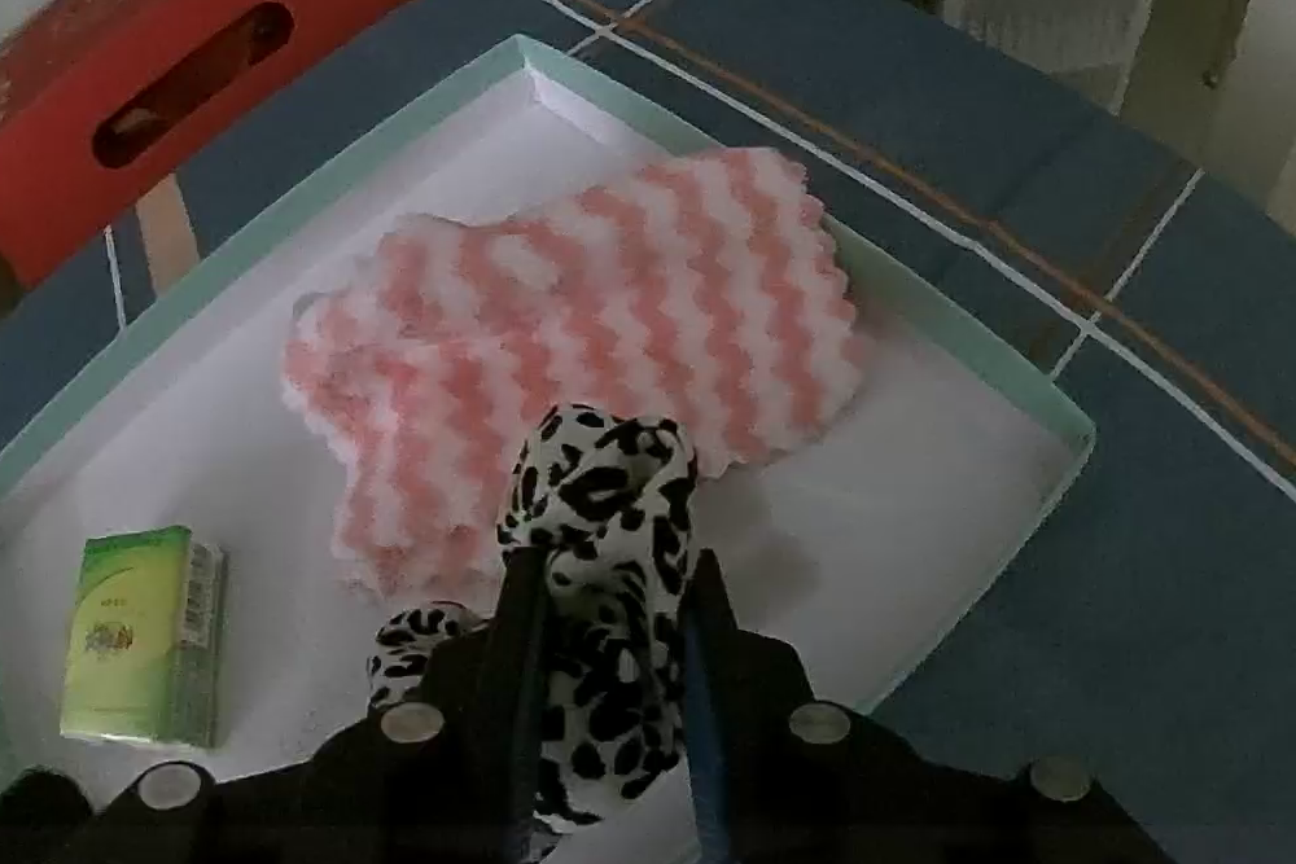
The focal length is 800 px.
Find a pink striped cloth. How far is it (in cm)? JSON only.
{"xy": [687, 286], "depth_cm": 19.4}
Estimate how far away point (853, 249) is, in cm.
18.6
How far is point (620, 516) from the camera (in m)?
0.11
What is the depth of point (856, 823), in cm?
6.2
